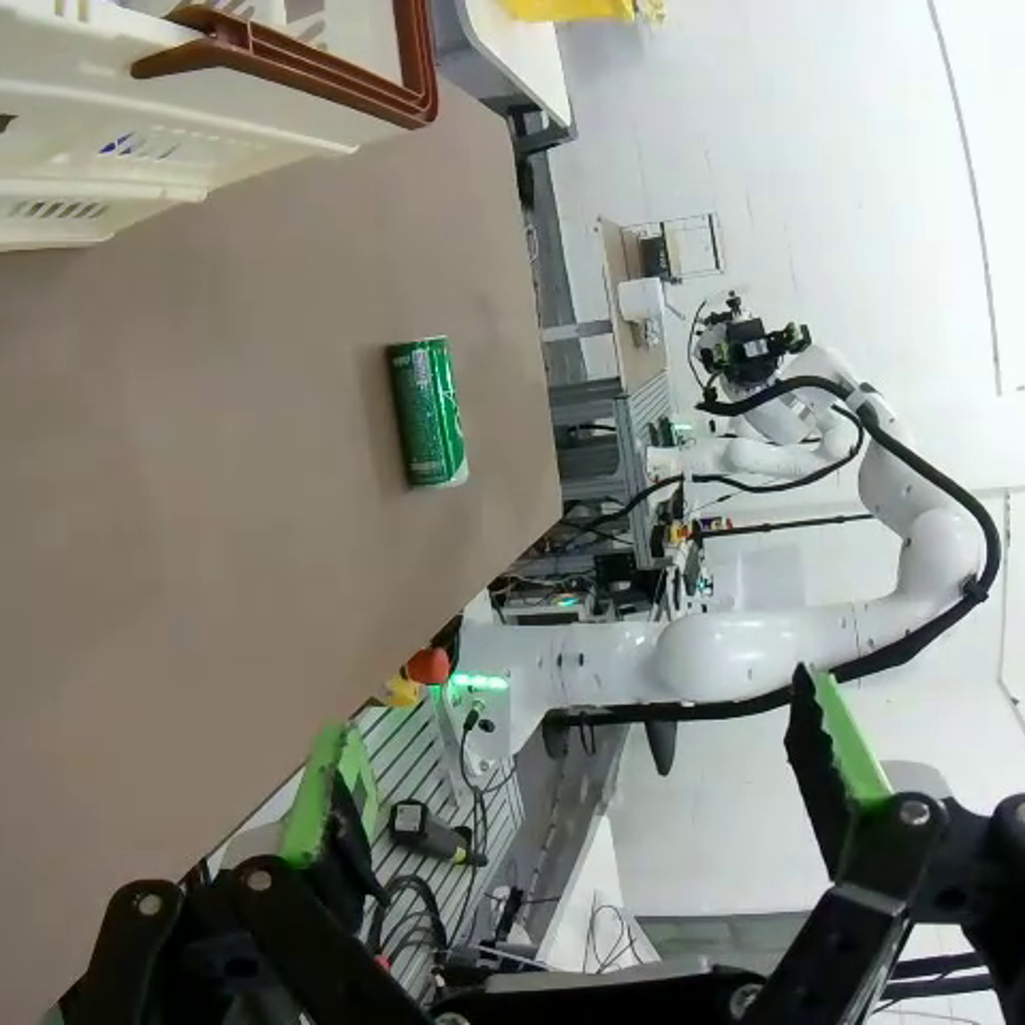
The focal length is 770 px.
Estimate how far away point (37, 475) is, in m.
0.311
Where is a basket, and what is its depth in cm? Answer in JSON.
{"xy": [35, 122], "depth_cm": 17.0}
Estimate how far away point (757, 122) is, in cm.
378.7
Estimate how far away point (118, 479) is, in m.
0.364
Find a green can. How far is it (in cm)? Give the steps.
Location: (423, 368)
Edges: (416, 342), (439, 485)
Span in the image = sqrt((439 - 416)^2 + (485 - 342)^2) = 145 px
Actual span: about 12.8 cm
Depth = focal length * actual span / span in the image = 770 * 12.8 / 145 = 68.0 cm
